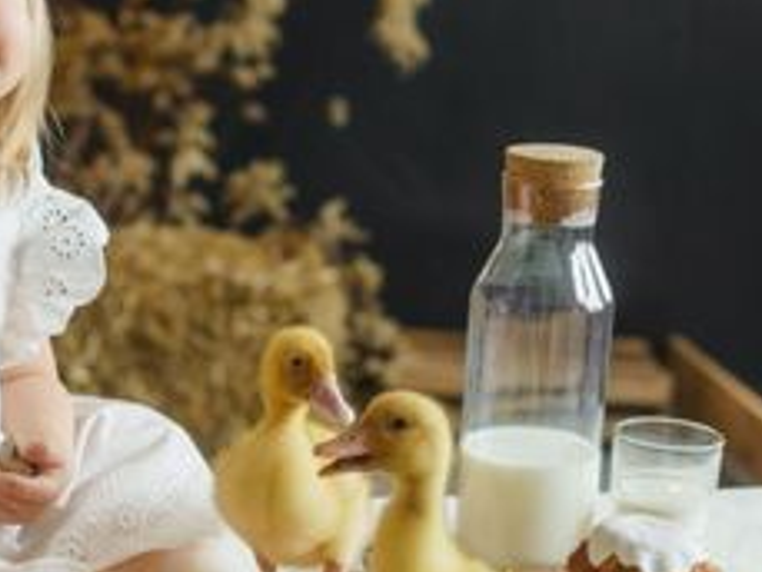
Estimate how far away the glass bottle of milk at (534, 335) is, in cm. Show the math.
Endpoints: (556, 142), (518, 571)
True span ≈ 33.2 cm
Span in pixels = √((556 - 518)² + (571 - 142)²) = 431 px
Focal length ≈ 1920 px
Distance from the camera = focal length × true span / span in pixels = 1920 × 33.2 / 431 = 147.9 cm
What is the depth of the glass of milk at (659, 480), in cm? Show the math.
Endpoints: (687, 419), (687, 528)
True span ≈ 8.4 cm
Span in pixels = 528 - 419 = 109 px
Distance from the camera = focal length × true span / span in pixels = 1920 × 8.4 / 109 = 148.0 cm
